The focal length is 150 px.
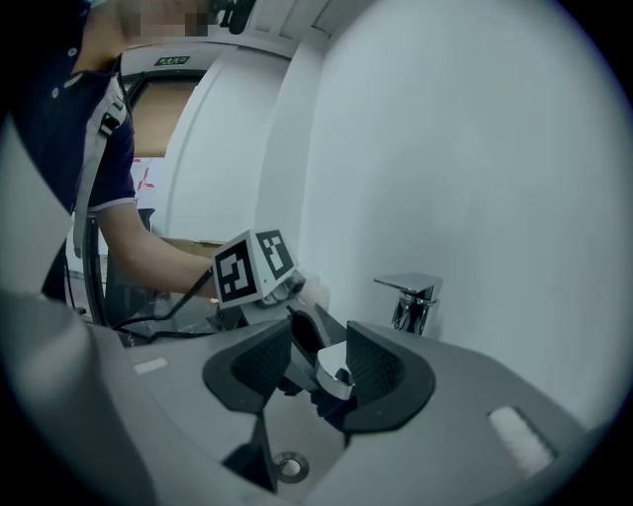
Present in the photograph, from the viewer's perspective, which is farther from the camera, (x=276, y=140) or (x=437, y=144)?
(x=276, y=140)

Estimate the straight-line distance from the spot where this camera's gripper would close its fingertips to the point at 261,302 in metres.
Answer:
0.06

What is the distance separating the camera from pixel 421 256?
203 millimetres

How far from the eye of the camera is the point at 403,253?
232mm

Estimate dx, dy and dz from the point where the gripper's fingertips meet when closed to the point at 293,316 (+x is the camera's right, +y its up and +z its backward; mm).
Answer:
(-26, -34, -77)

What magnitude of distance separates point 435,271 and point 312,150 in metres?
0.66

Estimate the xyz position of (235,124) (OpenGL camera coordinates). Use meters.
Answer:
(-0.520, 0.794, -0.703)

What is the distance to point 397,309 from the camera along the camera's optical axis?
15.0cm

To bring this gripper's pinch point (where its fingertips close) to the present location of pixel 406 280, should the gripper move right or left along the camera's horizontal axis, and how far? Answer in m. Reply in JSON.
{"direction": "right", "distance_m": 0.086}

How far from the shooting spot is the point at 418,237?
20.9 centimetres

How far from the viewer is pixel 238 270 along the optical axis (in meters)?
0.12

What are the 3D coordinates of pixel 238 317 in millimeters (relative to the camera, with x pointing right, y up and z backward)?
(-75, -64, -124)

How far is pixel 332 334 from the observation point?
11.78 inches

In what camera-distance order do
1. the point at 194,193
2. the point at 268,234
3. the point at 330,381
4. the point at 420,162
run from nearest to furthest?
the point at 330,381 < the point at 268,234 < the point at 420,162 < the point at 194,193

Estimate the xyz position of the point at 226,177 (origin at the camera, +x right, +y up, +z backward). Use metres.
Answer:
(-0.528, 0.420, -0.735)

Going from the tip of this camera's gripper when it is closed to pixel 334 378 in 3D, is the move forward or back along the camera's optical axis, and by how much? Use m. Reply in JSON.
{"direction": "back", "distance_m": 0.021}

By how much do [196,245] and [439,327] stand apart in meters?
0.96

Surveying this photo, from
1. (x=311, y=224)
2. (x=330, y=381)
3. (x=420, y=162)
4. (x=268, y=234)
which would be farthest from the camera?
(x=311, y=224)

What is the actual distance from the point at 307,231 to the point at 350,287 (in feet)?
0.99

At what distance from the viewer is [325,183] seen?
18.54 inches

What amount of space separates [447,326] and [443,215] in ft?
0.51

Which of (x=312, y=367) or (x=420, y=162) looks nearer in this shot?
(x=312, y=367)

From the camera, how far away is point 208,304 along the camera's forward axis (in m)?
0.33

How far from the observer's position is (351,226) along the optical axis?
352 mm

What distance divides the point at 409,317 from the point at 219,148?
111.0 centimetres

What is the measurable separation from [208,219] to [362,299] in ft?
2.85

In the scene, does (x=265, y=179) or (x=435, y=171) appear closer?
(x=435, y=171)
